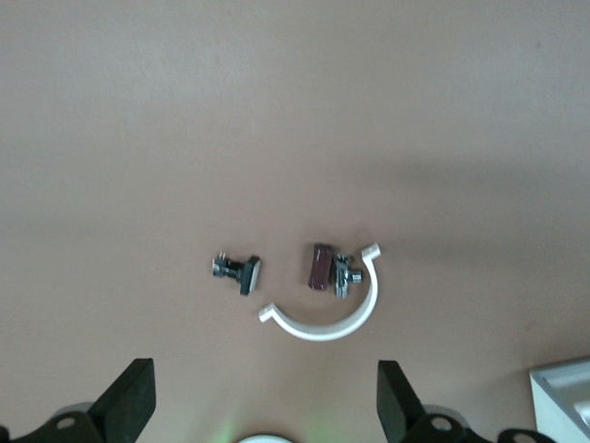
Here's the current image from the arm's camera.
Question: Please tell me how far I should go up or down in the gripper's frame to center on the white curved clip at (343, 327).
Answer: 10.2cm down

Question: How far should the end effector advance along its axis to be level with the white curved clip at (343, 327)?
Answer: Around 38.2cm

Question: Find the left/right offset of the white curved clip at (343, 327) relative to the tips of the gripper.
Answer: 8.9cm right

